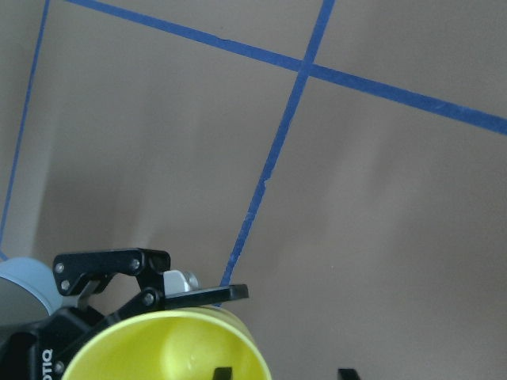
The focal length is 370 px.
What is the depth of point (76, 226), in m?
0.447
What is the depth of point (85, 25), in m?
0.422
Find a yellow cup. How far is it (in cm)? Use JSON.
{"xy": [182, 343], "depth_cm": 20.8}
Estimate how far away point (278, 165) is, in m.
0.318
